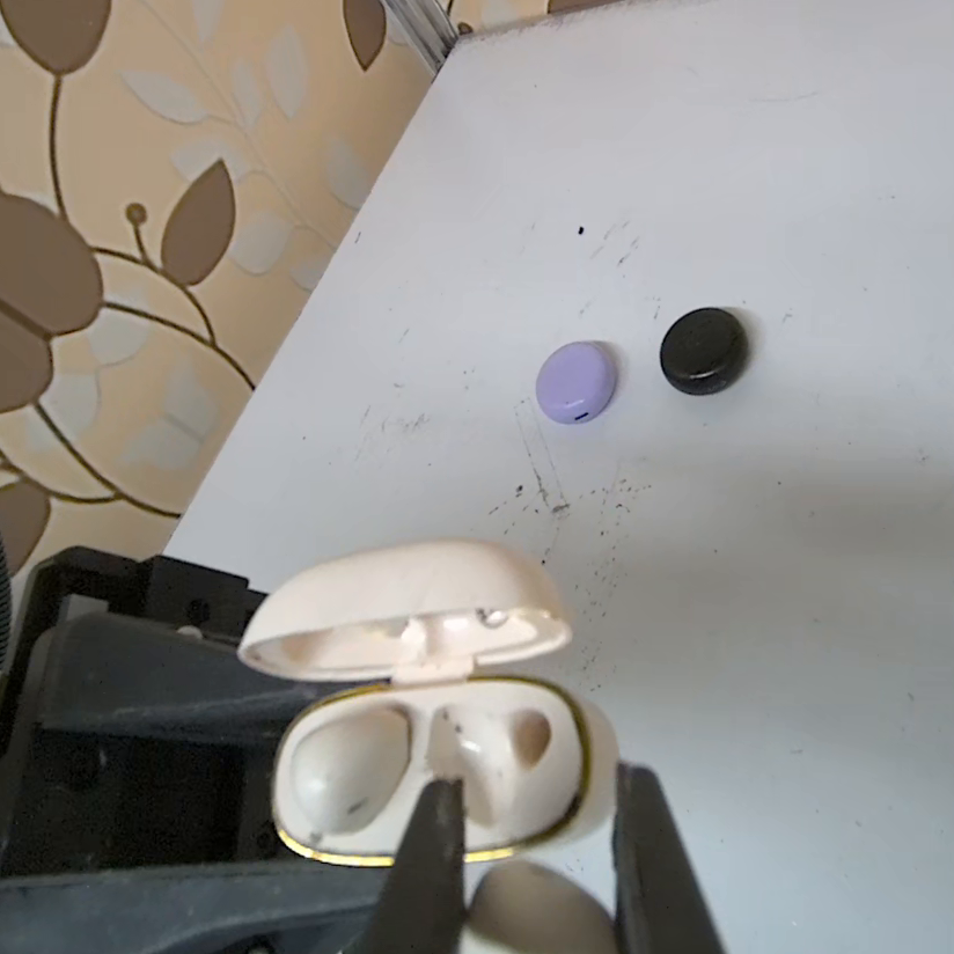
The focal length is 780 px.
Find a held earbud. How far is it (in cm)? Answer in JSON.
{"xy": [541, 944], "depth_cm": 6.7}
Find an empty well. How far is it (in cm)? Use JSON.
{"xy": [533, 739], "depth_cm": 12.0}
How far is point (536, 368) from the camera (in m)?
0.506
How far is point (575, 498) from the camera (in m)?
0.436
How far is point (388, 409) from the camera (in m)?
0.561
